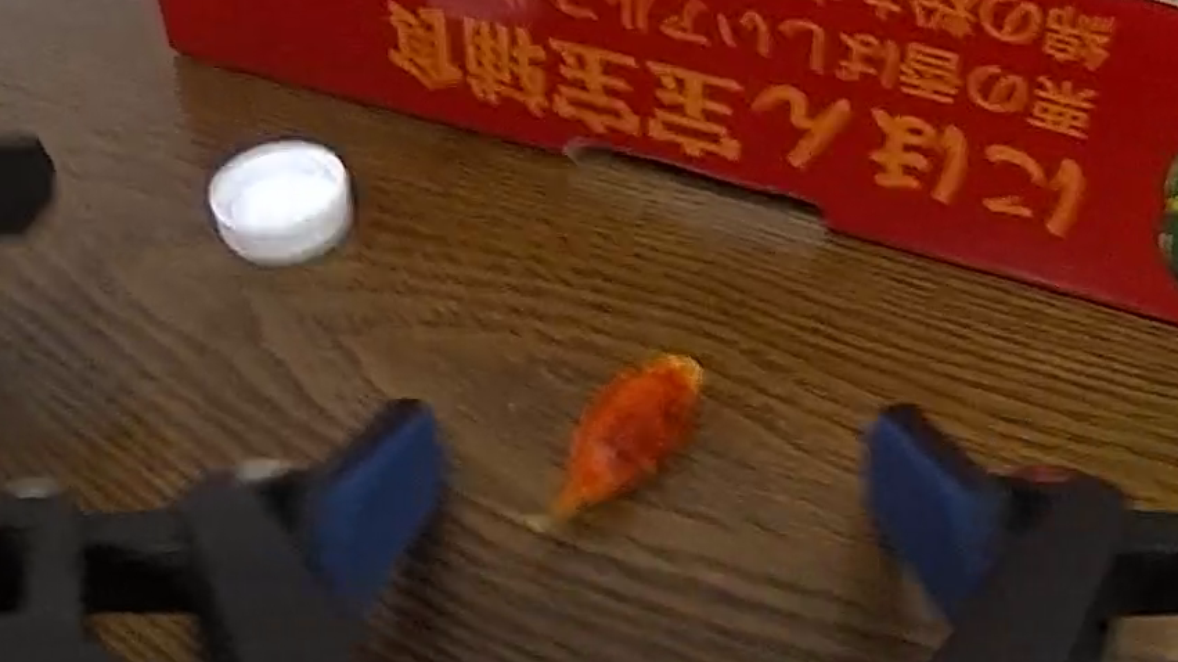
From the camera's view, does putting your hand on the left side of the white bottle cap seen at (283, 208) and pushing move the white bottle cap seen at (283, 208) toward the orange wrapper?
[A] yes
[B] no

[A] yes

Dragging a cursor across the photo from the right edge to the left edge, which would it pass first, the orange wrapper or the white bottle cap seen at (283, 208)?
[A] the white bottle cap
[B] the orange wrapper

[B] the orange wrapper

Printing this photo line by line beginning at the top, would the white bottle cap seen at (283, 208) start printing earlier than the orange wrapper?
[A] yes
[B] no

[A] yes

For a loop over y counting up from 0 in top-left-origin pixel coordinates, which is reached first, the orange wrapper or the white bottle cap seen at (283, 208)?
[A] the orange wrapper
[B] the white bottle cap

[B] the white bottle cap

